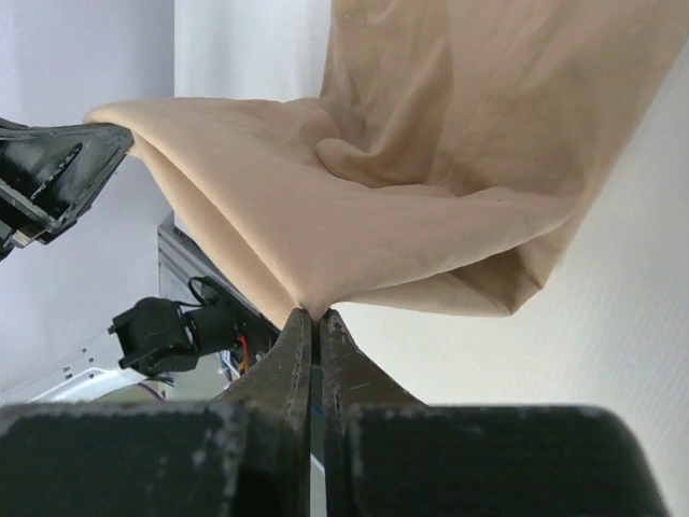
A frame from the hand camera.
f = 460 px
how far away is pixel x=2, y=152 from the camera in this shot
I'd estimate 28.7 centimeters.
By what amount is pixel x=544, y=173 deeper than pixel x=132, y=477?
Close to 24.4 centimeters.
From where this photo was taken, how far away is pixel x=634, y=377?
Maybe 26.0 centimeters.
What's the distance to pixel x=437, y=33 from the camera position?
Around 31.9 centimeters.
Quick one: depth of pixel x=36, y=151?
29.2 centimeters from the camera.
